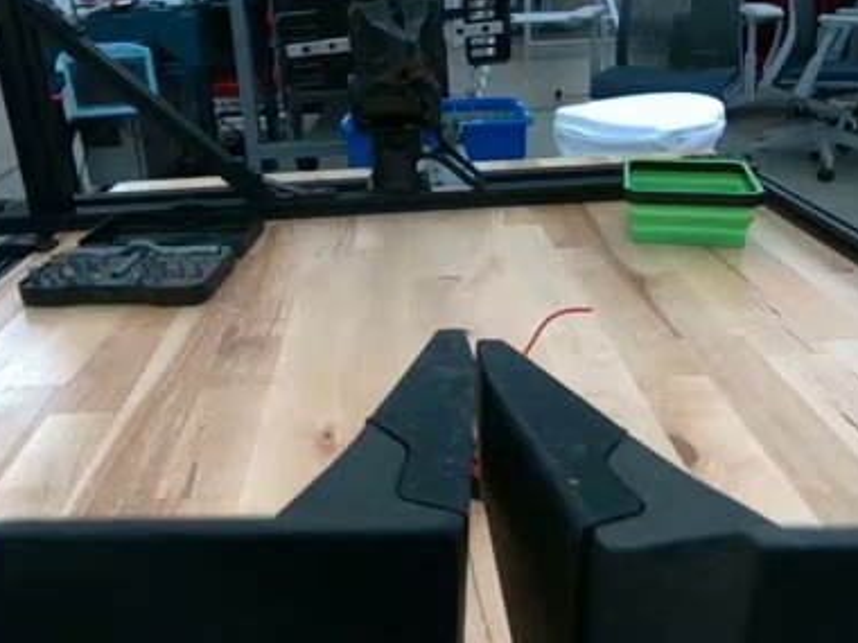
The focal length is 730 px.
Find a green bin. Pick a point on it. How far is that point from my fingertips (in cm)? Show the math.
Where the fingertips would meet: at (476, 366), depth ~ 10.9 cm
Green bin: at (696, 195), depth ~ 61.6 cm
Ahead = object depth - fingertip depth = 61.6 - 10.9 = 50.7 cm
Right of the fingertips ~ 23.5 cm
Down from the fingertips ~ -5.7 cm
Total distance = sqrt(ahead**2 + right**2 + down**2) = sqrt(50.7**2 + 23.5**2 + (-5.7)**2) = 56.2 cm
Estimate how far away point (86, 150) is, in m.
2.64
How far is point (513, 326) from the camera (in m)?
0.51
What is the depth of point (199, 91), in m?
2.49
